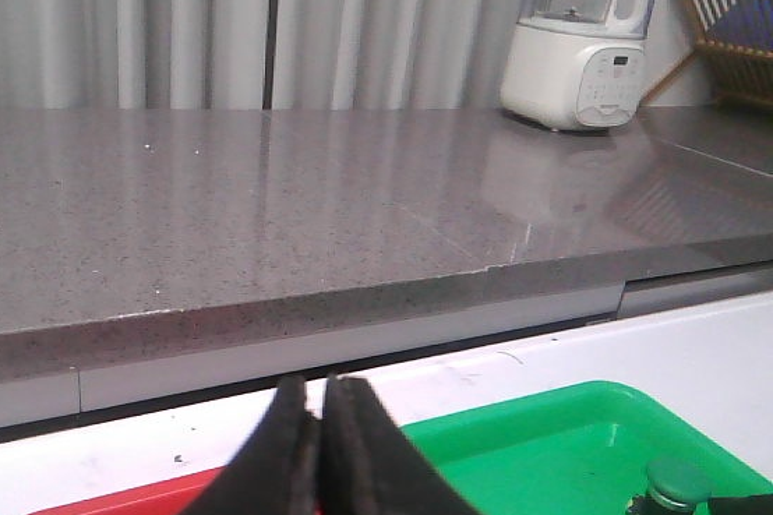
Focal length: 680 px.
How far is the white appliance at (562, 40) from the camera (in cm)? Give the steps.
True size ~ 24.1 cm
Endpoints: (513, 33), (643, 53)
Apparent size = sqrt((643 - 513)**2 + (53 - 33)**2) = 132 px
Distance from the camera = focal length * true size / apparent size = 680 * 24.1 / 132 = 124.2 cm
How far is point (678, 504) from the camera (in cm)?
42.2
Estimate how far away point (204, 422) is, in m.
0.557
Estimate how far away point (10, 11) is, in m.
1.002
